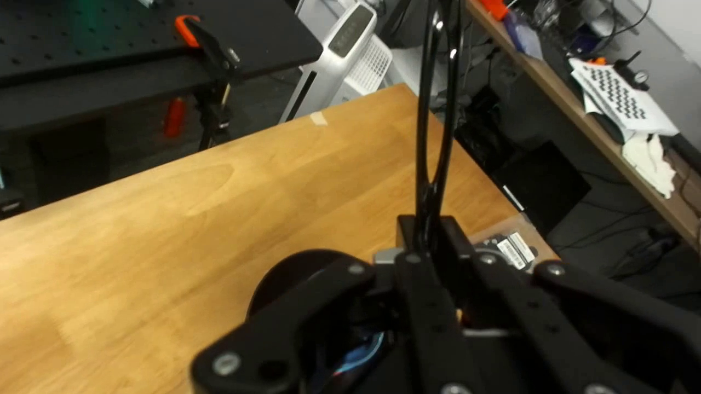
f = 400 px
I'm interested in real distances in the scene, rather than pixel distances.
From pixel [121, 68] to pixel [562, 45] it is 1.454 meters.
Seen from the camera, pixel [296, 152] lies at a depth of 0.558 meters.
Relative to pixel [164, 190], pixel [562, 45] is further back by 0.974 meters.
